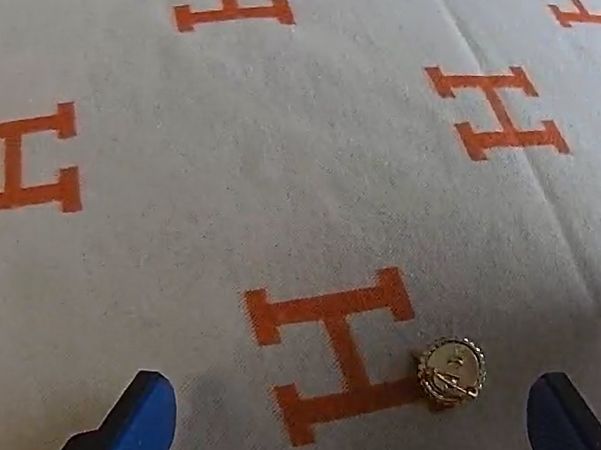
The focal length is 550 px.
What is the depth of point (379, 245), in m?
0.163
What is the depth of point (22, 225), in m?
0.144
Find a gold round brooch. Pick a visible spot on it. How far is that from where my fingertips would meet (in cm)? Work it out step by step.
Where the fingertips would meet: pixel (343, 380), depth ≈ 13.1 cm
Gold round brooch: pixel (450, 373), depth ≈ 14.4 cm
Forward = object depth − fingertip depth = 14.4 − 13.1 = 1.3 cm
Right of the fingertips ≈ 2.9 cm
Down from the fingertips ≈ 0.2 cm
Straight-line distance = √(forward² + right² + down²) = √(1.3² + 2.9² + 0.2²) = 3.2 cm
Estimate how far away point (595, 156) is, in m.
0.197
